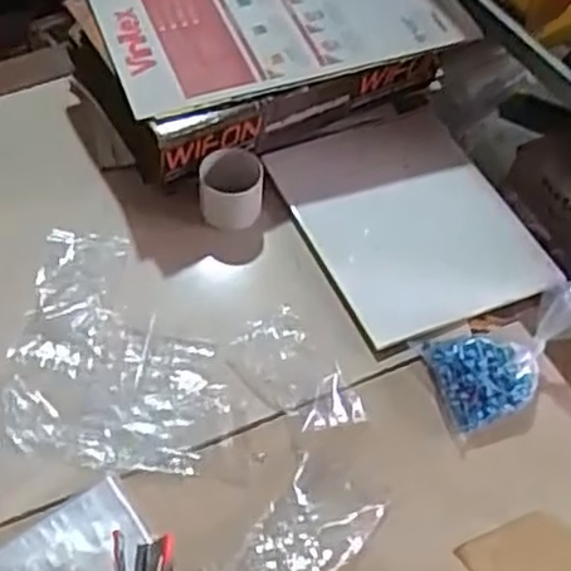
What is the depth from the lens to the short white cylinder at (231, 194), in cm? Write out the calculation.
Opposite edges: (232, 147), (232, 230)
Physical span across the line of sight ≈ 7.8 cm
Span in the image = 230 − 147 = 83 px
Focal length ≈ 820 px
Distance from the camera = focal length × physical span / span in the image = 820 × 7.8 / 83 = 77.1 cm
